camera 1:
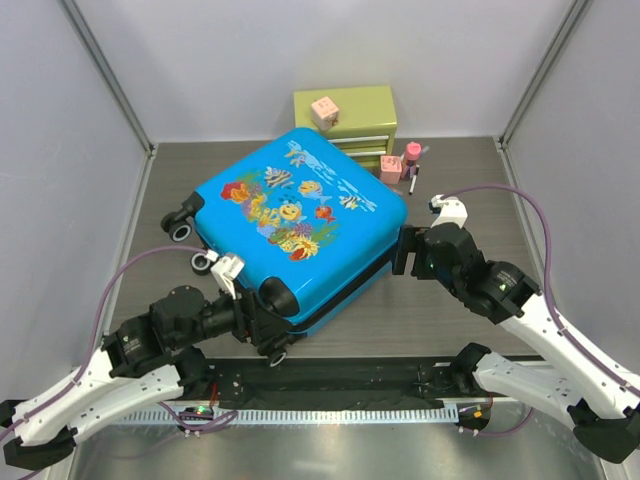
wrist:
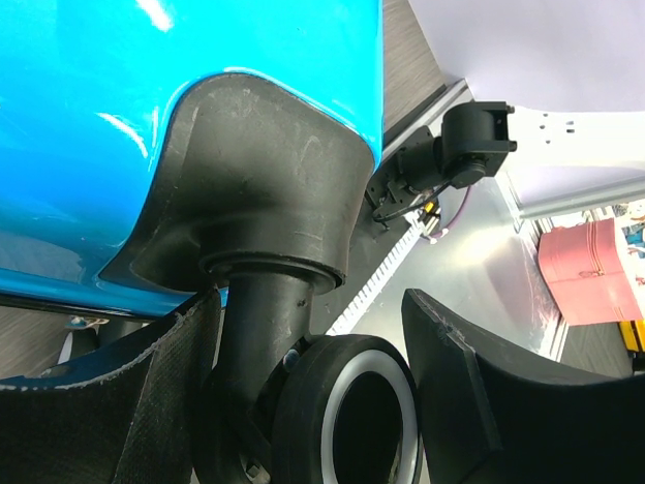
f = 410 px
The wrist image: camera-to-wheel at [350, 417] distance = 0.099 m.
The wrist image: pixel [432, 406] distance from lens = 0.107 m.
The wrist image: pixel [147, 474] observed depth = 0.079 m.
